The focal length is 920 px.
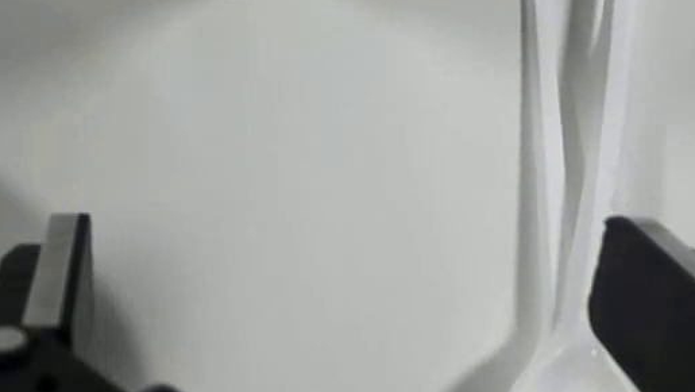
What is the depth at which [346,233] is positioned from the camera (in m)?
0.29

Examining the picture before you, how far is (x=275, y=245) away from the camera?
0.29 m

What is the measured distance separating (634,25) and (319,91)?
89mm

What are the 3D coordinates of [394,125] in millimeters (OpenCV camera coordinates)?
(13, -21, 283)

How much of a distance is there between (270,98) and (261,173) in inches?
0.93

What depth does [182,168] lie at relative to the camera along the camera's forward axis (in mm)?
283

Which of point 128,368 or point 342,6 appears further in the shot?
point 128,368

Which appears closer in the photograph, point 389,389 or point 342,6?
point 342,6

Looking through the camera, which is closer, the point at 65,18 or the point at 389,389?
the point at 65,18

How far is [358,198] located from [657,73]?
0.09 metres

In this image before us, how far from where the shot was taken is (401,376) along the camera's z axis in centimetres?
30.1

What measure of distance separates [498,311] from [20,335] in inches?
8.13

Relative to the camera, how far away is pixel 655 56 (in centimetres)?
28.1

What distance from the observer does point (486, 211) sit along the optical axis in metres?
0.29

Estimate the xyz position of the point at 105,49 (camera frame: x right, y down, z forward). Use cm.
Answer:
(-7.4, -4.5, 27.4)

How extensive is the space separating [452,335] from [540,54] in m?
0.09

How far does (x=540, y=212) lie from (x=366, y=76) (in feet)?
0.21

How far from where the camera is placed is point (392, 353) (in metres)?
0.30

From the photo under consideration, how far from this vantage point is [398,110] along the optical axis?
282 mm

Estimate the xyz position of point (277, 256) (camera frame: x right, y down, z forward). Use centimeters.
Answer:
(-2.2, 1.9, 29.1)

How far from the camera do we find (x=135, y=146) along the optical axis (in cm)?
28.1
